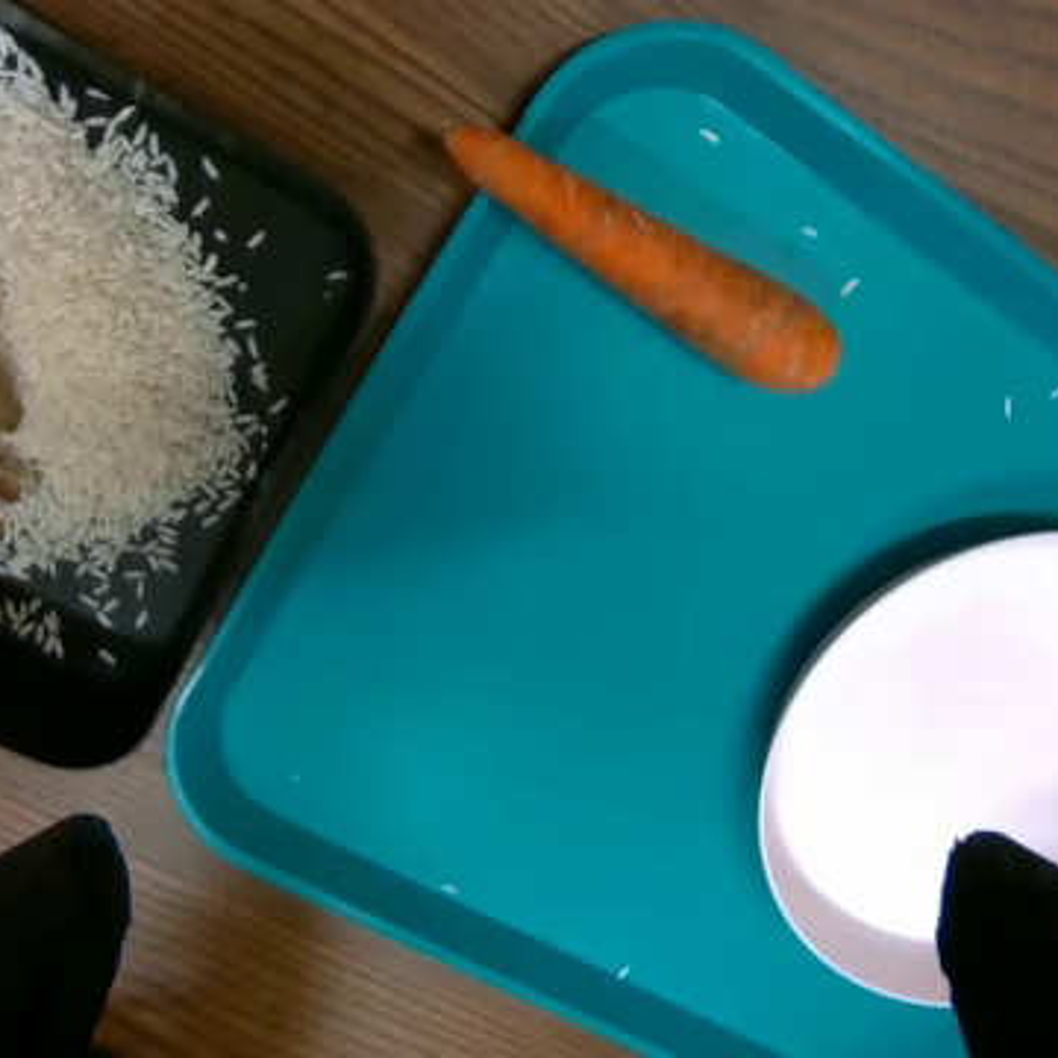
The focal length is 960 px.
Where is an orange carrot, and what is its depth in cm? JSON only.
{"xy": [700, 292], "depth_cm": 26.6}
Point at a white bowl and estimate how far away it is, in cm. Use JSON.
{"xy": [1035, 700], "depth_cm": 34.3}
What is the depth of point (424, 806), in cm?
33.6
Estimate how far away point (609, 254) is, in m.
0.260
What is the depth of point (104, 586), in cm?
30.2
